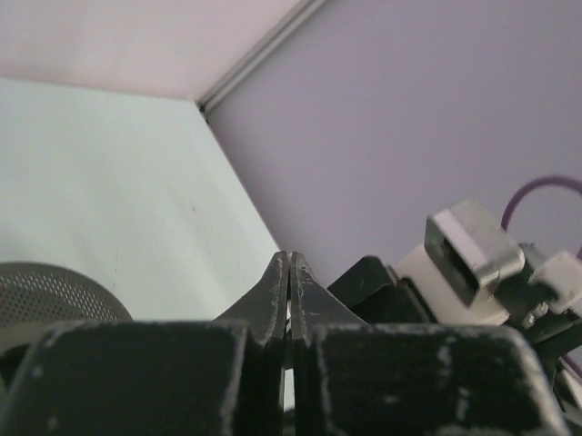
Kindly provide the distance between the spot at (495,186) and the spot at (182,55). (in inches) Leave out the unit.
24.0
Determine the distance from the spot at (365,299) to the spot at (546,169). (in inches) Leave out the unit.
22.3
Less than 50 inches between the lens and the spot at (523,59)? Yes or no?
Yes
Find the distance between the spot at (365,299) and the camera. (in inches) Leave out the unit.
8.0
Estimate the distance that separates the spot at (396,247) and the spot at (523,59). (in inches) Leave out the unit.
15.5
